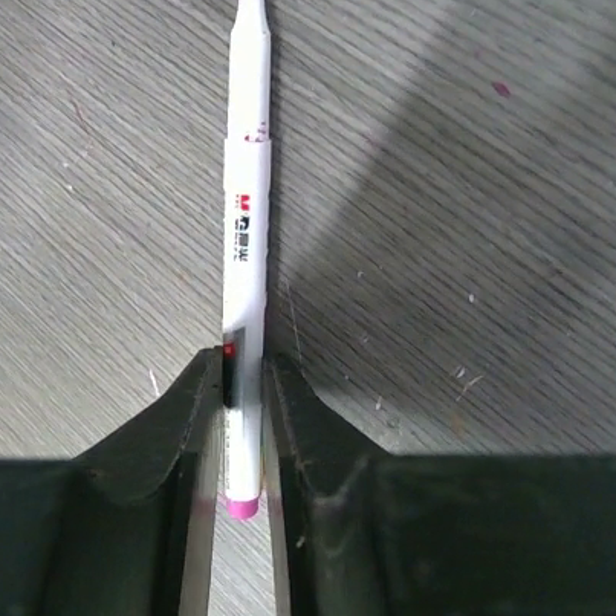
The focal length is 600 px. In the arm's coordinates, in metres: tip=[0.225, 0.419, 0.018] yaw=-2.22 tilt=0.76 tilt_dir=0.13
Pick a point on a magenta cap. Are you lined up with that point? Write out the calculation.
Magenta cap: at (240, 511)
Spot straight below the gripper: (242, 364)
Gap right in the image ≈ 0.004 m
Gap up in the image ≈ -0.040 m
Image right, in the arm's axes = (cos(yaw), sin(yaw)) = (cos(-2.22), sin(-2.22)) = (-0.605, -0.797)
Image up, in the arm's axes = (-sin(yaw), cos(yaw)) = (0.797, -0.605)
Move = gap right * image right + gap up * image up = 0.004 * (-0.605, -0.797) + (-0.040) * (0.797, -0.605) = (-0.034, 0.021) m
Target = tip + move = (0.225, 0.419) + (-0.034, 0.021) = (0.191, 0.440) m
Distance to move = sqrt((-0.034)^2 + 0.021^2) = 0.040 m
Lined up (within 0.02 m)? 0.040 >= 0.02, so no
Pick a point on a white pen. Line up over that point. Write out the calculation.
White pen: at (248, 124)
Spot straight below the gripper: (242, 364)
Gap right in the image ≈ 0.005 m
Gap up in the image ≈ 0.058 m
Image right, in the arm's axes = (cos(yaw), sin(yaw)) = (cos(-2.22), sin(-2.22)) = (-0.605, -0.797)
Image up, in the arm's axes = (-sin(yaw), cos(yaw)) = (0.797, -0.605)
Move = gap right * image right + gap up * image up = 0.005 * (-0.605, -0.797) + 0.058 * (0.797, -0.605) = (0.043, -0.039) m
Target = tip + move = (0.225, 0.419) + (0.043, -0.039) = (0.268, 0.380) m
Distance to move = sqrt(0.043^2 + (-0.039)^2) = 0.058 m
Already lined up (within 0.02 m)? 0.058 >= 0.02, so no
